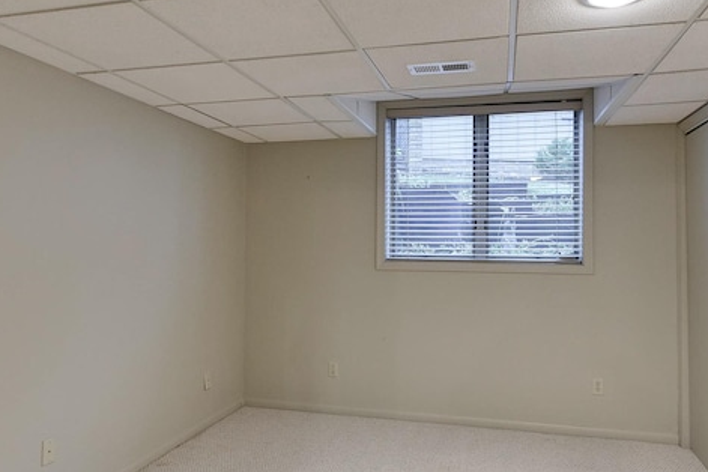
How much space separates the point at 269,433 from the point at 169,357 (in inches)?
36.3

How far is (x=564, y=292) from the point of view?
3534 mm

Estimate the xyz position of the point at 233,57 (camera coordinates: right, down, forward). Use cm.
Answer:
(-53, -78, 228)

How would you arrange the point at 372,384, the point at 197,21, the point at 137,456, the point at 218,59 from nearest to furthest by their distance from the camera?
the point at 197,21 → the point at 218,59 → the point at 137,456 → the point at 372,384

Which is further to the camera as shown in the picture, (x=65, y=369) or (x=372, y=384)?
(x=372, y=384)

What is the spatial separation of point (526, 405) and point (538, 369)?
0.95ft

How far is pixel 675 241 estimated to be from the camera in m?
3.32

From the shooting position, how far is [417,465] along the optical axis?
3.02 m

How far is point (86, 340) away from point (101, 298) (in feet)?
0.79

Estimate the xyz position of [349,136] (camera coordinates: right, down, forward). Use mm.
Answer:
(-29, -767, 3920)

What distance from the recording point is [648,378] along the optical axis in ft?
11.0

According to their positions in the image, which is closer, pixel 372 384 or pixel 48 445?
pixel 48 445

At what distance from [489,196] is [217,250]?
7.05ft

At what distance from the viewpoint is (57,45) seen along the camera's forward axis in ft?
7.22

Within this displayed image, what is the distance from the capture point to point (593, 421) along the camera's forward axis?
3449 mm

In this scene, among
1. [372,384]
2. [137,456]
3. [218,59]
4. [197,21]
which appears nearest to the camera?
[197,21]

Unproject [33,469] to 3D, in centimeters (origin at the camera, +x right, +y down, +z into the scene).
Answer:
(-152, 111, 236)

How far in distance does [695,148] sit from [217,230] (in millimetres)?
3365

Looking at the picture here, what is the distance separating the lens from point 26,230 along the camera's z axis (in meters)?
2.37

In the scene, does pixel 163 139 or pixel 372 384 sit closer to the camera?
pixel 163 139

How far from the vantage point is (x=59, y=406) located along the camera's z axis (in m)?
2.51

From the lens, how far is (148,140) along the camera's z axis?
126 inches

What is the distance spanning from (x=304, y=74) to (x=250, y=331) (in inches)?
97.2
